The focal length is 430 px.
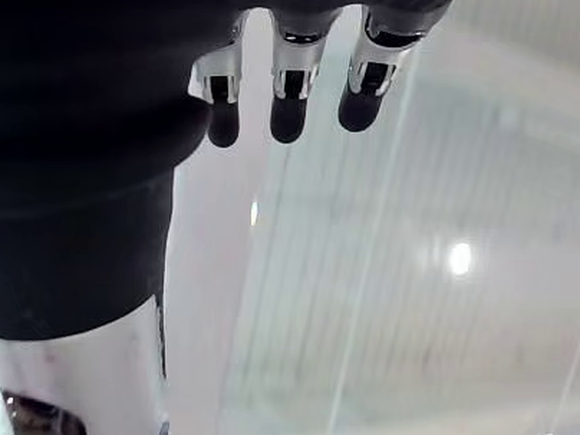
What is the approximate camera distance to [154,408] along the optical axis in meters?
0.084

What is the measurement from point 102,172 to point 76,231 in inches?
0.42

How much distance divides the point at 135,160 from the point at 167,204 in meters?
0.015

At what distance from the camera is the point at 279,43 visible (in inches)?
5.67

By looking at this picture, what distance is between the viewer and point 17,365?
0.067 metres

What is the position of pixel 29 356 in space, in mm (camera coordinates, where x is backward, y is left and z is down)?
(-66, 43, 23)

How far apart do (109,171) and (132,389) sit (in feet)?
0.147

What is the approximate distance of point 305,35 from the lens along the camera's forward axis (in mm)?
131

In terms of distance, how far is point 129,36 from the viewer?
46mm

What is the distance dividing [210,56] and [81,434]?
120 mm

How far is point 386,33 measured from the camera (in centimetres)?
12.2

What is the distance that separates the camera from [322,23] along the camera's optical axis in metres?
0.119

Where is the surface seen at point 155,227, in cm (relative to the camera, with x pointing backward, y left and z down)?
(-6.8, 2.2, 0.2)

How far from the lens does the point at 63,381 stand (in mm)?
69

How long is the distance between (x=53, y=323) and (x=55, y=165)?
0.029 meters

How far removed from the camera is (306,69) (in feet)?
0.511

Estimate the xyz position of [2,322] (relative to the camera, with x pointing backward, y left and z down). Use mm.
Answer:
(-63, 46, 17)

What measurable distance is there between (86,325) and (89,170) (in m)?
0.029
